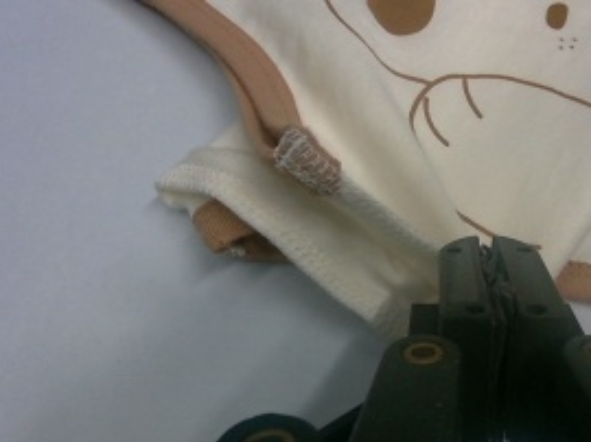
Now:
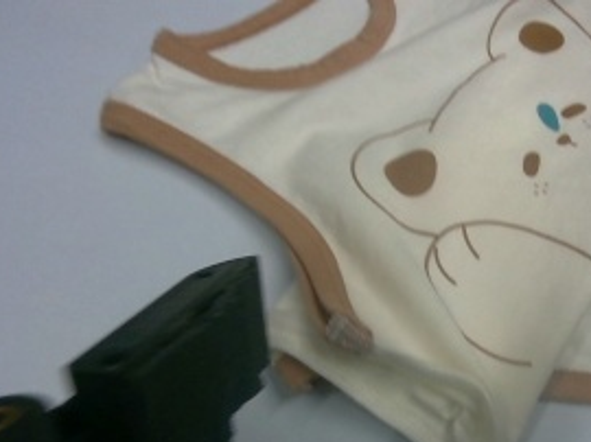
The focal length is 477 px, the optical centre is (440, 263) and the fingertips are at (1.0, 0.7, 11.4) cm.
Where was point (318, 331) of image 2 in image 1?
[261, 162]
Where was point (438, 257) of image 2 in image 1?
[428, 109]
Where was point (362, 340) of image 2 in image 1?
[324, 169]
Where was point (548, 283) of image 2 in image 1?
[570, 151]
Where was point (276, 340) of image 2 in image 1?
[201, 181]
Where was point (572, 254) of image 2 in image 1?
out of view
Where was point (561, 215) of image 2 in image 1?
out of view
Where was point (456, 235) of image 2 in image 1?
[454, 86]
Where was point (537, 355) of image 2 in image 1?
[550, 238]
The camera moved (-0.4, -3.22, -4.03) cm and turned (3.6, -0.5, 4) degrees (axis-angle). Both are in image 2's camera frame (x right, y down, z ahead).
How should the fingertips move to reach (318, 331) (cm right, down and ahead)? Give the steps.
Match in image 1: (261, 162)
Lens distortion: small
Corrected for the turn = (261, 162) rotated by (-3.6, 0.5, -4) degrees = (262, 206)
Parallax in y = 206 - 331 = -125 px
Pixels from centre = 206 - 263 = -57 px
Depth = (focal length * move down - pixels from centre * move ahead) / parallax = (477 * (-3.22) - (-57) * (-4.03)) / (-125) = (-1535.94 - 229.71) / (-125) = -1765.65 / (-125) = 14.1 cm
Right of the camera = (x - centre x) * depth / focal length = (318 - 440) * 14.1 / 477 = -3.6 cm
Down from the camera = (y - centre y) * depth / focal length = (331 - 263) * 14.1 / 477 = 2.0 cm
From the fingertips = (right, down, depth) - fingertips = (-3.6, 2.0, 14.1) - (1.0, 0.7, 11.4) = (-4.6, 1.3, 2.7) cm
Between the fingers? no
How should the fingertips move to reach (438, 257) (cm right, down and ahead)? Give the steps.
Match in image 1: (428, 109)
Lens distortion: small
Corrected for the turn = (428, 109) rotated by (-3.6, 0.5, -4) degrees = (423, 143)
Parallax in y = 143 - 257 = -114 px
Pixels from centre = 143 - 263 = -120 px
Depth = (focal length * move down - pixels from centre * move ahead) / parallax = (477 * (-3.22) - (-120) * (-4.03)) / (-114) = (-1535.94 - 483.6) / (-114) = -2019.54 / (-114) = 17.7 cm
Right of the camera = (x - centre x) * depth / focal length = (438 - 440) * 17.7 / 477 = -0.1 cm
Down from the camera = (y - centre y) * depth / focal length = (257 - 263) * 17.7 / 477 = -0.2 cm
From the fingertips = (right, down, depth) - fingertips = (-0.1, -0.2, 17.7) - (1.0, 0.7, 11.4) = (-1.1, -0.9, 6.3) cm
Between the fingers? no
